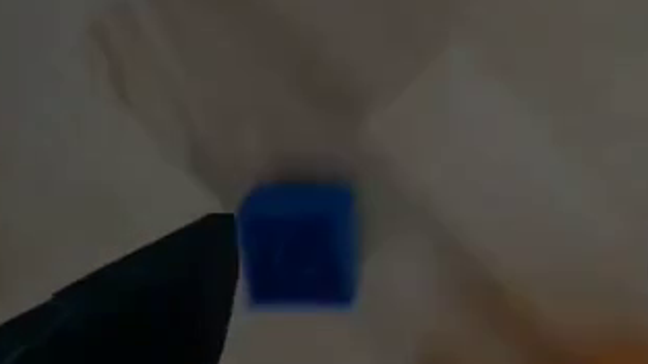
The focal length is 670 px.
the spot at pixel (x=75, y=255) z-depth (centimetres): 25
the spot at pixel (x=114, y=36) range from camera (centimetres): 21
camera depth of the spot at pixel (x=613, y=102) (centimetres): 18
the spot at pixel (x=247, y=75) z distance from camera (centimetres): 21
